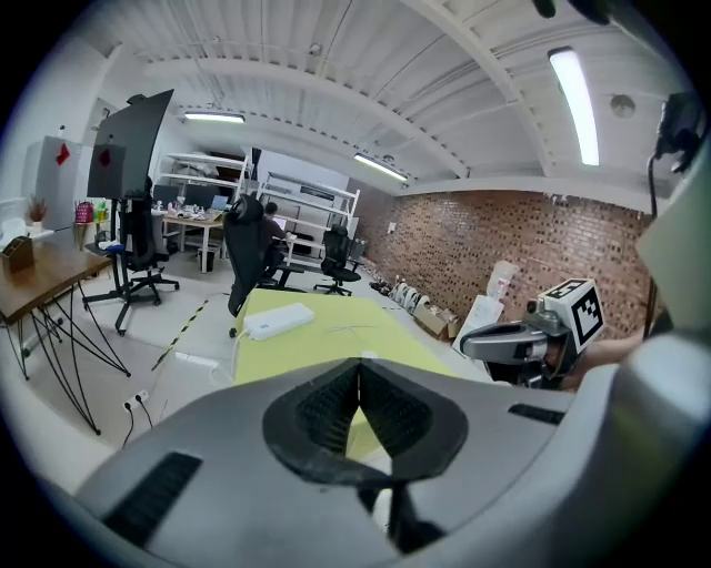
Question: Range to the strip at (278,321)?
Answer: ~46 cm.

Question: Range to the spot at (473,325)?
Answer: ~188 cm.

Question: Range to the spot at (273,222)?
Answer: ~209 cm.

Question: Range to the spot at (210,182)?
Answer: ~244 cm.

